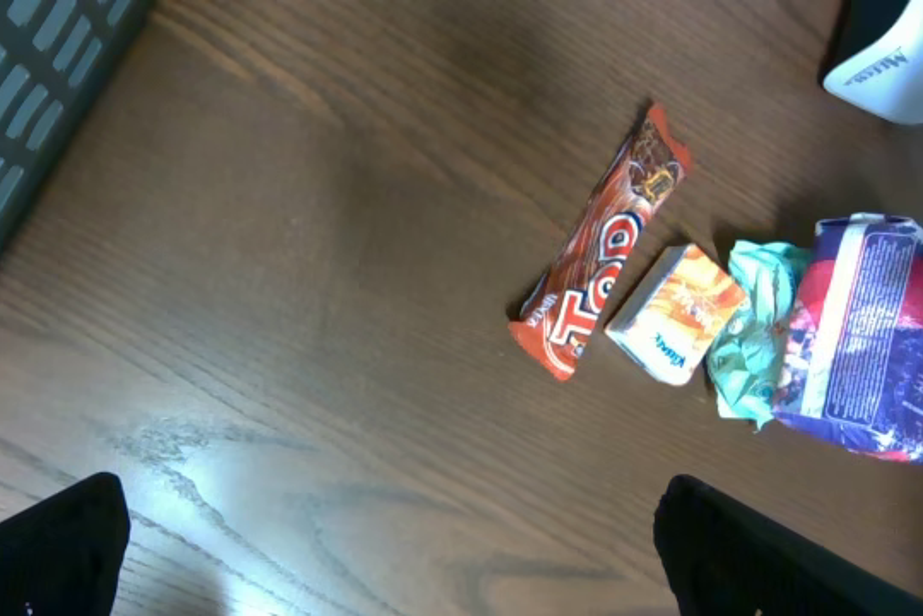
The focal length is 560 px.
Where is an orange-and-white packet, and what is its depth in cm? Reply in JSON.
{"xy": [563, 308], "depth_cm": 32.9}
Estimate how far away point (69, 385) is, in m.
0.31
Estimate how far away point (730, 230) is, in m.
0.37
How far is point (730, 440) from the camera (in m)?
0.37
